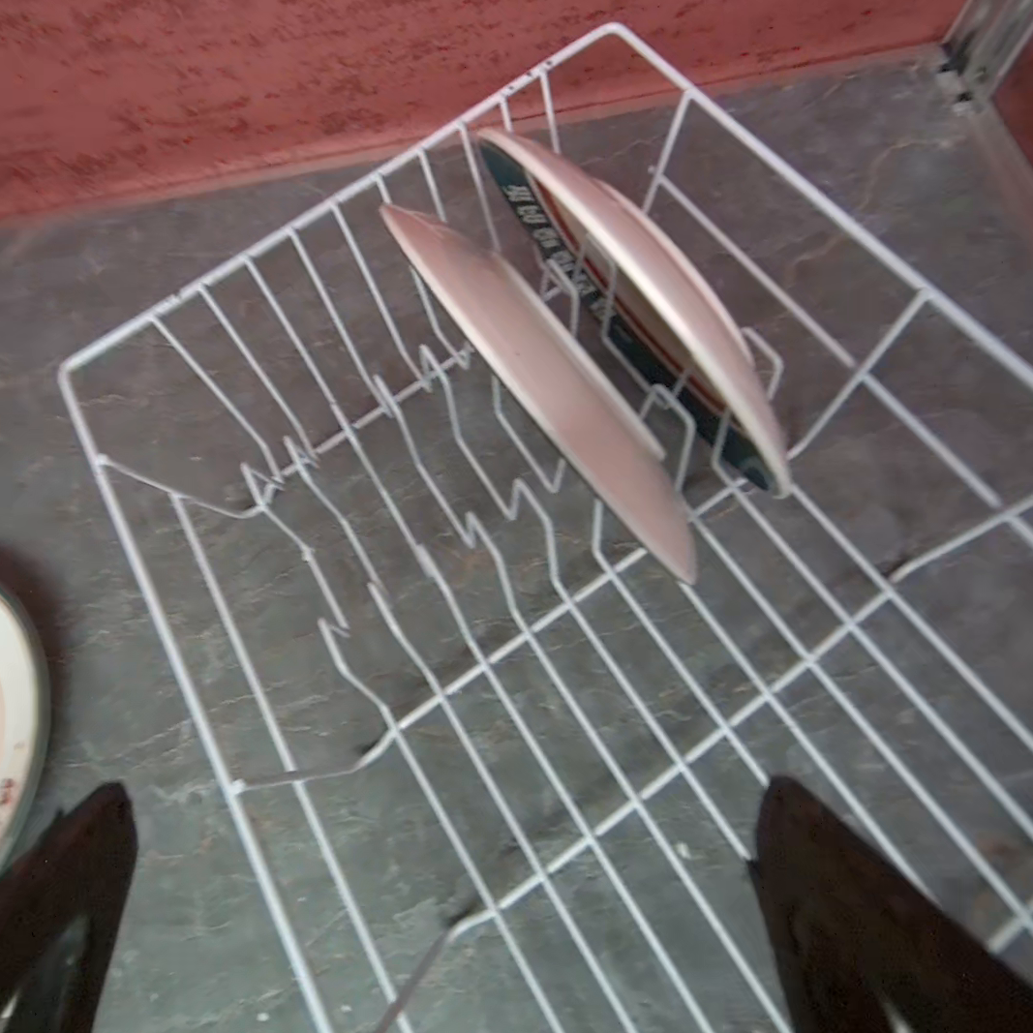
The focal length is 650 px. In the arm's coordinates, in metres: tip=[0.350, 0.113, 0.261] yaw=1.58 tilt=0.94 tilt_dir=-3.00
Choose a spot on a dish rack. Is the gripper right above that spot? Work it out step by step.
Dish rack: at (501, 724)
Where the gripper would land: (524, 807)
Gap right in the picture ~ -0.010 m
Gap up in the picture ~ 0.035 m
Picture right, in the arm's axes = (cos(yaw), sin(yaw)) = (cos(1.58), sin(1.58)) = (-0.009, 1.000)
Picture up, in the arm's axes = (-sin(yaw), cos(yaw)) = (-1.000, -0.009)
Move = gap right * picture right + gap up * picture up = -0.010 * (-0.009, 1.000) + 0.035 * (-1.000, -0.009) = (-0.035, -0.010) m
Goal = tip + move = (0.350, 0.113) + (-0.035, -0.010) = (0.315, 0.103) m
Distance to move = sqrt((-0.035)**2 + (-0.010)**2) = 0.036 m
Lined up (within 0.02 m)? 0.036 >= 0.02, so no
